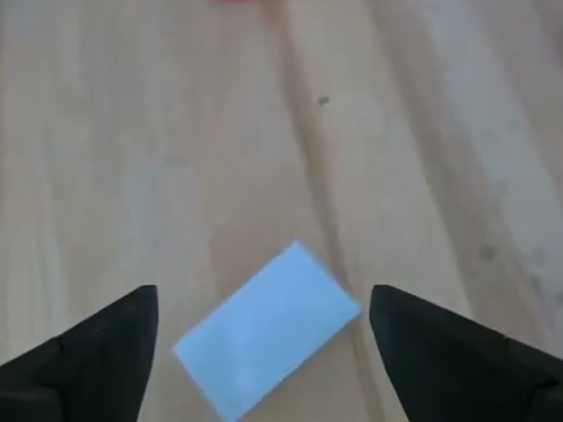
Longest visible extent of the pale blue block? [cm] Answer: Probably 6.1 centimetres.
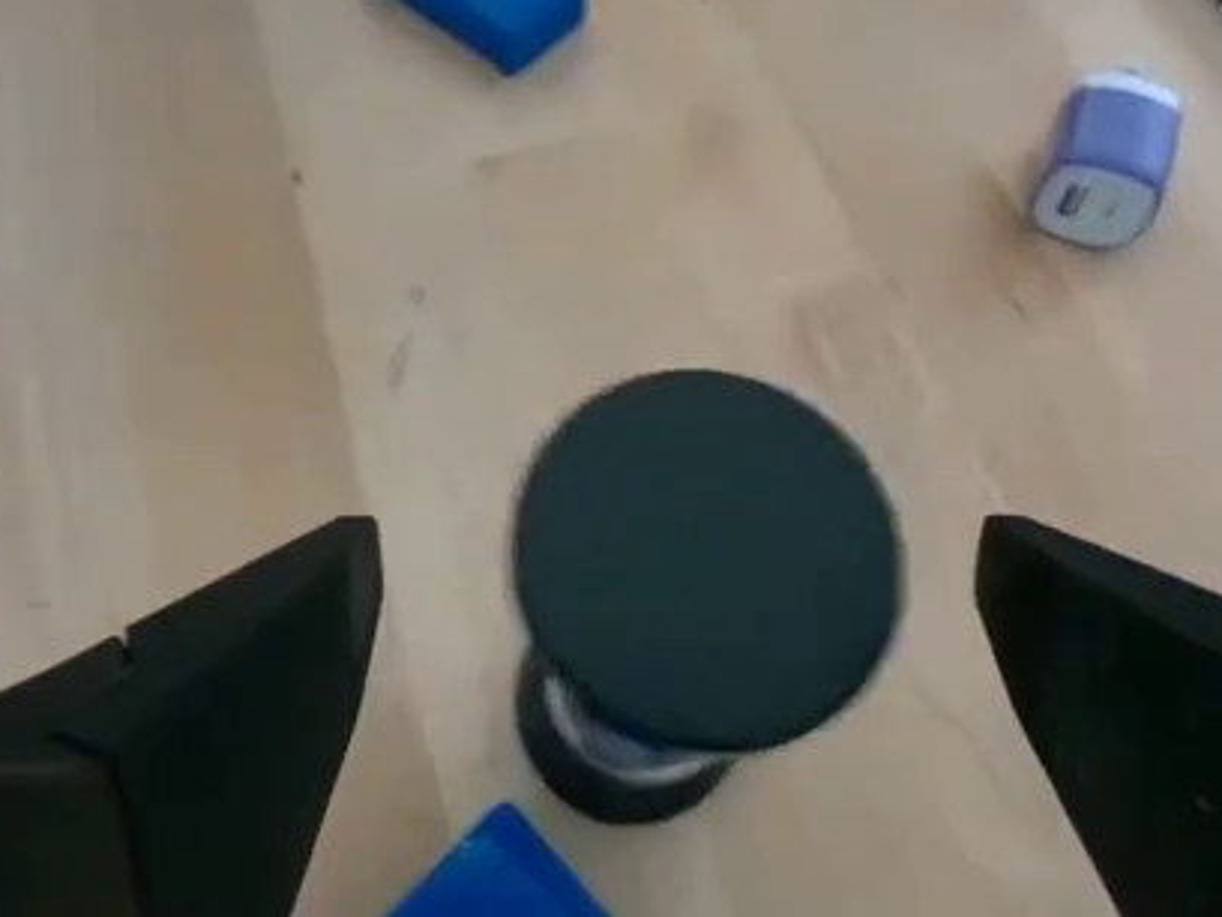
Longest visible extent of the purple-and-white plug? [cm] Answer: Probably 4.5 centimetres.
